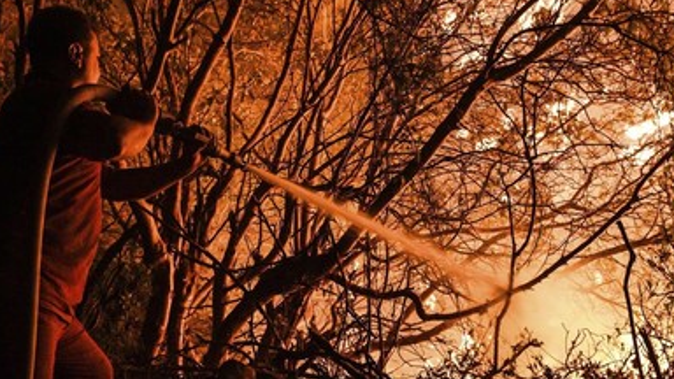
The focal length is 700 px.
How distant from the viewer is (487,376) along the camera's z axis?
4.73m

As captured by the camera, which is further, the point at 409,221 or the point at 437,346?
the point at 437,346

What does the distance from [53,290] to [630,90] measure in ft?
17.1

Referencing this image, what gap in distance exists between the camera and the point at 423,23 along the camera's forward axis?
5.35 meters

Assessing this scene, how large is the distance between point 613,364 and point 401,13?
3042mm

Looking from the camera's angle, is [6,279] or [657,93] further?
[657,93]

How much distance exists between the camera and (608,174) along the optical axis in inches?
272

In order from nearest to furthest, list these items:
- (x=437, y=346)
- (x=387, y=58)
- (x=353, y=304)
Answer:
(x=387, y=58), (x=353, y=304), (x=437, y=346)

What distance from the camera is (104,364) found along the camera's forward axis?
3.35 m

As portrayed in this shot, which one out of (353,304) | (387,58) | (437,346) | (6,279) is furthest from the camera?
(437,346)

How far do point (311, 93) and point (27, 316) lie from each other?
13.3ft

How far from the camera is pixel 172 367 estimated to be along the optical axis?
15.6ft

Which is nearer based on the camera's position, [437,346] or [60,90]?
[60,90]

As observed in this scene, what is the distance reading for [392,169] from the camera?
18.8 feet

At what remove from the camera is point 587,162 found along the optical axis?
746cm

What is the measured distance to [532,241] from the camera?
7.67 meters

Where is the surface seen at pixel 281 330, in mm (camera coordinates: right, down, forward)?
(-438, 1145, 5830)

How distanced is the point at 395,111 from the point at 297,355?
6.27ft

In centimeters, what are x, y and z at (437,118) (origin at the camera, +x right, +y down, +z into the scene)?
(99, -70, 678)

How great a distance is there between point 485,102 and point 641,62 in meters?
1.62

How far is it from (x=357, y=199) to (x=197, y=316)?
281 cm

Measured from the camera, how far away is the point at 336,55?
6.10 meters

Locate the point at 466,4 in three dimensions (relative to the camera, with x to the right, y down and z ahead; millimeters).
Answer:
(1051, -1499, 5587)
